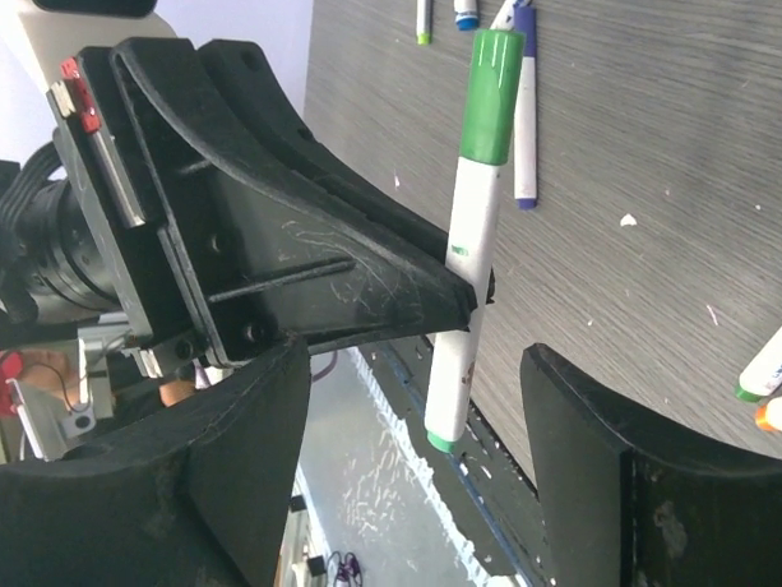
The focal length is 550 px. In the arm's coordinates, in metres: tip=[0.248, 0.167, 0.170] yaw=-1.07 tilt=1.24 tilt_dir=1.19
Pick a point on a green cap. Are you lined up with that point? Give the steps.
Green cap: at (496, 45)
Spot straight below the gripper: (458, 350)
Gap right in the image ≈ 0.029 m
Gap up in the image ≈ 0.073 m
Image right, in the arm's axes = (cos(yaw), sin(yaw)) = (cos(-1.07), sin(-1.07)) = (0.480, -0.877)
Image up, in the arm's axes = (-sin(yaw), cos(yaw)) = (0.877, 0.480)
Move = gap right × image right + gap up × image up = 0.029 × (0.480, -0.877) + 0.073 × (0.877, 0.480) = (0.078, 0.010) m
New position = tip + move = (0.248, 0.167) + (0.078, 0.010) = (0.326, 0.177) m
Distance to move = √(0.078² + 0.010²) = 0.079 m
Lined up (within 0.02 m)? 0.079 ≥ 0.02, so no
